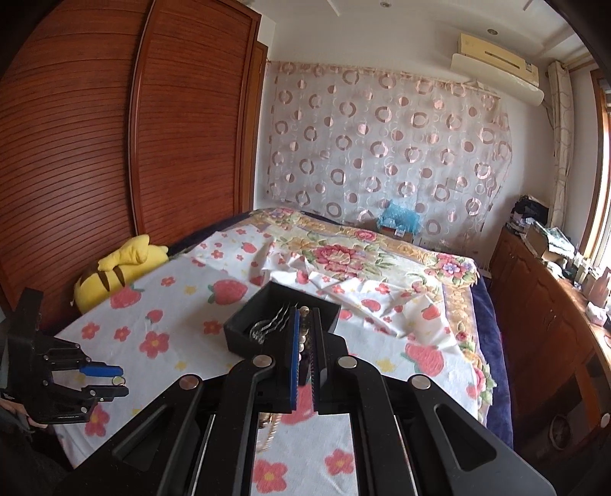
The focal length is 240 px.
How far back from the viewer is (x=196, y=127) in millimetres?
936

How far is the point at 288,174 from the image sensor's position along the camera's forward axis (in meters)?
2.233

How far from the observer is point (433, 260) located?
4.013 ft

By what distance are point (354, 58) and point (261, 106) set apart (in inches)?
41.20

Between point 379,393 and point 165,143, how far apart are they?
1.123 m

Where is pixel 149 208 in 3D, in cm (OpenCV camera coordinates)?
(-67.8, -21.1, 85.4)

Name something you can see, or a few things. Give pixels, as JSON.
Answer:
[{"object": "bead necklace", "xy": [303, 340]}]

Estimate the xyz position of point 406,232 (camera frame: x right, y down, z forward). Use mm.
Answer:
(854, -206, 1845)

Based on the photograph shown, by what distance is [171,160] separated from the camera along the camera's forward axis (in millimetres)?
880

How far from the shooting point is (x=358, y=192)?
2044mm

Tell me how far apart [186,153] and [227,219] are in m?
0.476

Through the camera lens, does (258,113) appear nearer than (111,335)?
No

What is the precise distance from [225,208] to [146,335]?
3.773 feet

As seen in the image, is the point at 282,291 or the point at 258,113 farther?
the point at 258,113

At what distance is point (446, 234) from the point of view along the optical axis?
1800 millimetres

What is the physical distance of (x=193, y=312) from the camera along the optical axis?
14.94 inches

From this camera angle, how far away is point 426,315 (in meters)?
0.733

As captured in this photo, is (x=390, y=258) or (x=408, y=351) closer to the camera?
(x=408, y=351)
